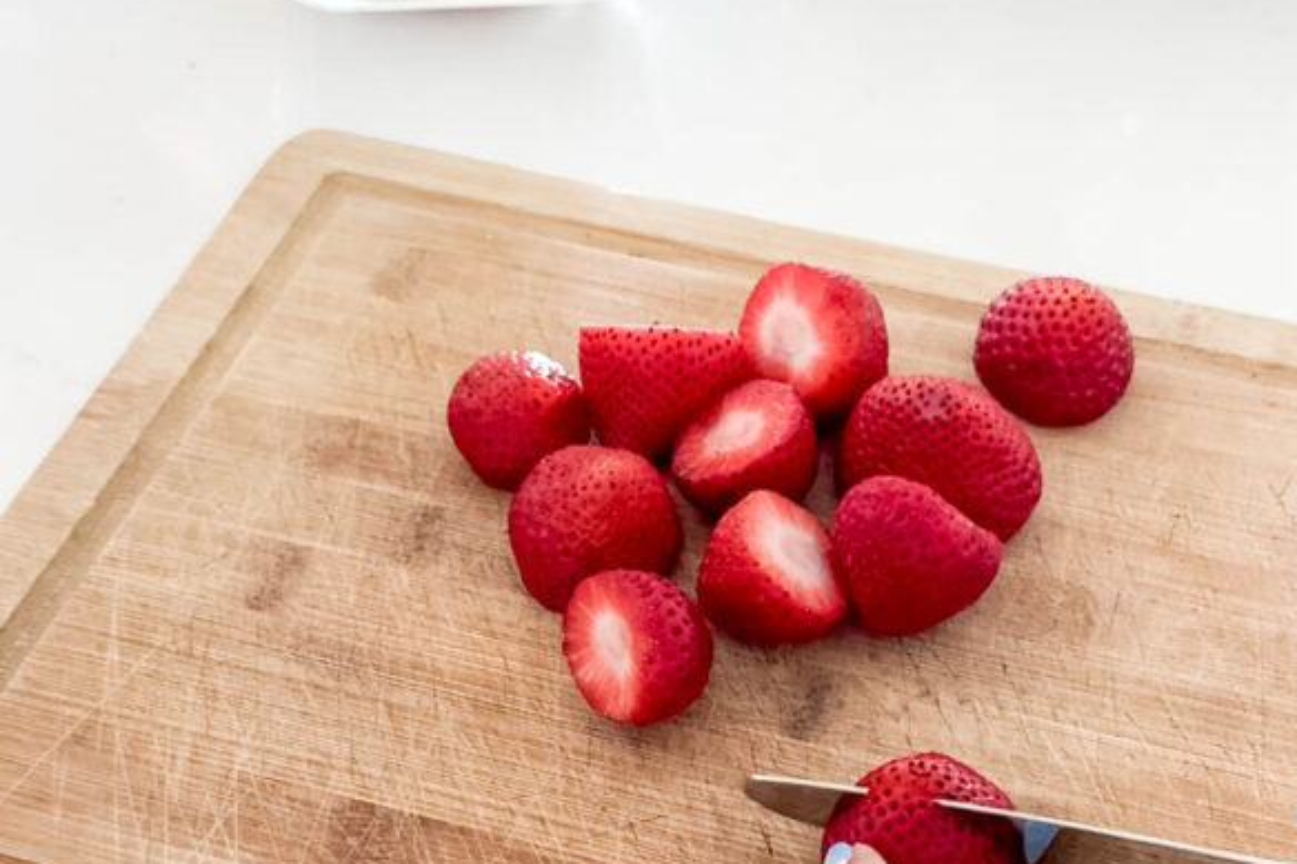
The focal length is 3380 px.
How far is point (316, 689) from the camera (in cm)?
66.5
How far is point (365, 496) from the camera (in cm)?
70.3
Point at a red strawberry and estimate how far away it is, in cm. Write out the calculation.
Pixel: (947, 447)
Edges: (853, 405), (1040, 489)
Apparent span = √((1040 - 853)² + (489 - 405)²) = 205 px
Actual span ≈ 4.2 cm
Distance from the camera = focal length × actual span / apparent span = 3380 × 4.2 / 205 = 69.2 cm
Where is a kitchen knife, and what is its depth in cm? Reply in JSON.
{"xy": [1155, 862], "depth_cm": 61.7}
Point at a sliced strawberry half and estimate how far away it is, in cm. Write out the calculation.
Pixel: (911, 556)
Edges: (840, 503), (971, 603)
Apparent span = √((971 - 840)² + (603 - 503)²) = 165 px
Actual span ≈ 3.3 cm
Distance from the camera = focal length × actual span / apparent span = 3380 × 3.3 / 165 = 67.6 cm
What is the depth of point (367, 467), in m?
0.71
